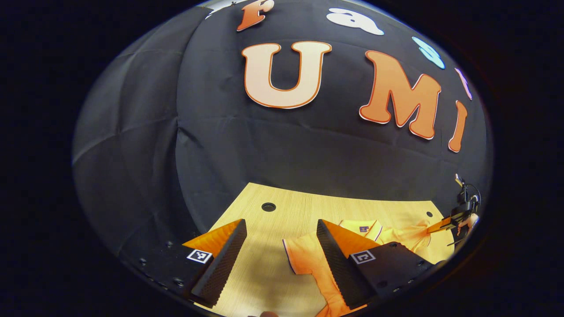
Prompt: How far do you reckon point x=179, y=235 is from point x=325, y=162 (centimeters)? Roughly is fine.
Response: about 83 cm

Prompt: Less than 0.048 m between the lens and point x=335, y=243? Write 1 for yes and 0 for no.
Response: 0

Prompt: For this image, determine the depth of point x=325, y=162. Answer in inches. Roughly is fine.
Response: about 20 in

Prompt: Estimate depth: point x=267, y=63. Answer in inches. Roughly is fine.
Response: about 15 in

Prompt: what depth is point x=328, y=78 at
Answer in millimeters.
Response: about 353 mm

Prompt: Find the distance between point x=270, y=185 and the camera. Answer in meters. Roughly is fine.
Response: about 0.60 m

